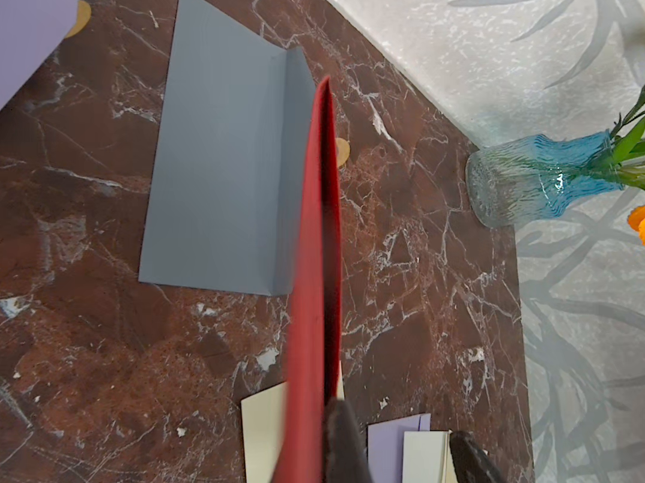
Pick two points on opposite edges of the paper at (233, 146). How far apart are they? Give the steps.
Real size ≈ 21.8 cm
Edge pixels: (213, 289), (250, 31)
Size in the image = √((250 - 213)² + (289 - 31)²) = 261 px
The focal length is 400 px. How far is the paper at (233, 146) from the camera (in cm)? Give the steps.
Distance from the camera = focal length · real size / size in the image = 400 · 21.8 / 261 = 33.4 cm
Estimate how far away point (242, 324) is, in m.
0.31
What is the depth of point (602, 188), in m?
0.56
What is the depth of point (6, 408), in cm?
20.2
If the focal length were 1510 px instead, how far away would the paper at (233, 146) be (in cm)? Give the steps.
Distance from the camera = focal length · real size / size in the image = 1510 · 21.8 / 261 = 126.1 cm
